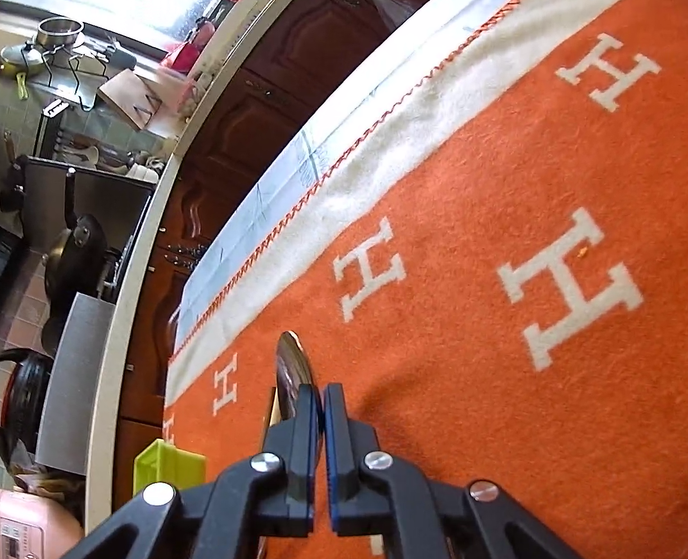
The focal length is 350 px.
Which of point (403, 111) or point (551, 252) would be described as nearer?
point (551, 252)

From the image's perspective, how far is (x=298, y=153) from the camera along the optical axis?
1.137 feet

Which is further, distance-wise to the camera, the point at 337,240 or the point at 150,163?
the point at 150,163

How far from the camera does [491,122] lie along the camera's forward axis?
0.155 m

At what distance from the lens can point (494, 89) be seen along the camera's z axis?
159mm

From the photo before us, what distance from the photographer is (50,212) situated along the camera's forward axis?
0.820 metres

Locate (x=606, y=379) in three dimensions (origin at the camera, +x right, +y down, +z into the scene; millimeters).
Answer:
(84, 29, 82)

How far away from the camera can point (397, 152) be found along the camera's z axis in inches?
8.11

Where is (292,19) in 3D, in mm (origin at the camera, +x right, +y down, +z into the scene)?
(-121, -698, 718)

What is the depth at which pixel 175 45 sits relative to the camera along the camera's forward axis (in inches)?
45.98

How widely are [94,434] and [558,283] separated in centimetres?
55.8

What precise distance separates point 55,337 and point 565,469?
3.815ft

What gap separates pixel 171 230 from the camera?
754mm

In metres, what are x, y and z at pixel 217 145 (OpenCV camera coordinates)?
(-0.378, -0.417, 0.949)

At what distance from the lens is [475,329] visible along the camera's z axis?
0.127 m

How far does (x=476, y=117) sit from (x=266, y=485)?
19.0 centimetres

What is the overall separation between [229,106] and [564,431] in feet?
3.395

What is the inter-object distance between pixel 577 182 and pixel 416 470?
0.392ft

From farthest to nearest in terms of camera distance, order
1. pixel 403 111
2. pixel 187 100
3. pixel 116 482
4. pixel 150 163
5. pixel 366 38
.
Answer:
1. pixel 187 100
2. pixel 150 163
3. pixel 366 38
4. pixel 116 482
5. pixel 403 111

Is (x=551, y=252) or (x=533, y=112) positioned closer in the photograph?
(x=551, y=252)

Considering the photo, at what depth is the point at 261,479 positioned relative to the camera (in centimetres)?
7.0

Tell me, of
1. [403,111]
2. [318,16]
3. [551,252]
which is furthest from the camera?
[318,16]

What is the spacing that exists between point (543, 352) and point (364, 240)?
0.400 feet
